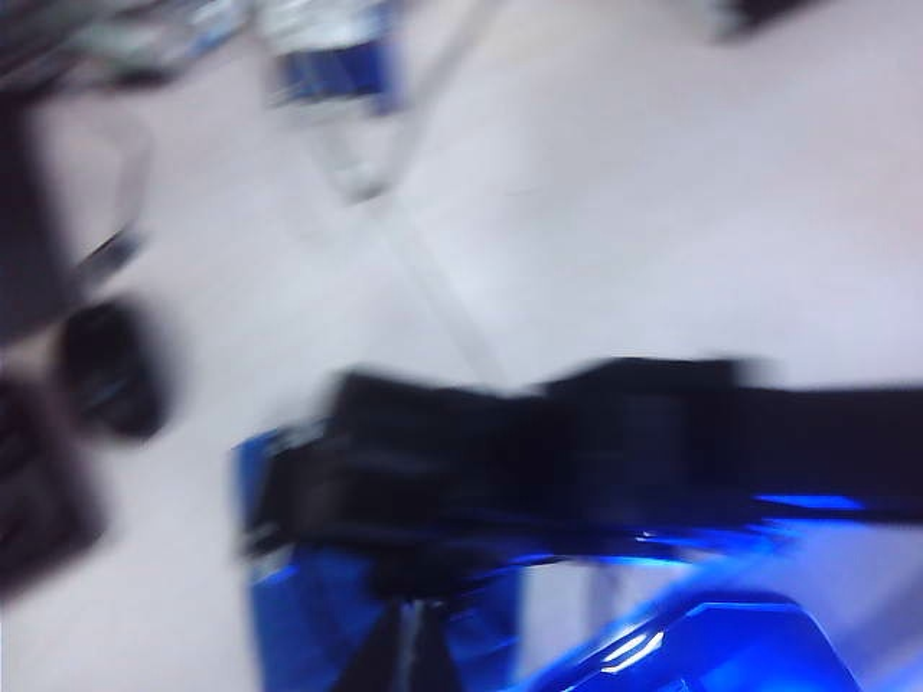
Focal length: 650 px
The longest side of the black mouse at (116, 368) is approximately 0.10 m.
